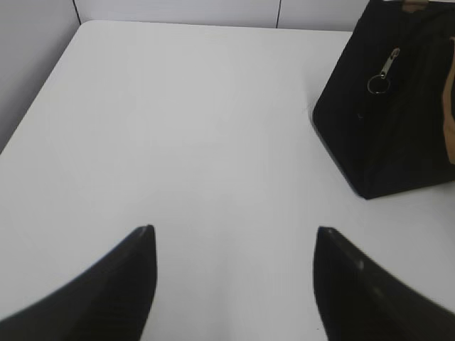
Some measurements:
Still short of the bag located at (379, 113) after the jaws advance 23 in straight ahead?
Nope.
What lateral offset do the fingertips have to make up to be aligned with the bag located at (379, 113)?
5.9 in right.
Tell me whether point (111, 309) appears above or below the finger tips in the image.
Below.
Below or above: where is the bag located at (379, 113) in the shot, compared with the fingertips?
Above.
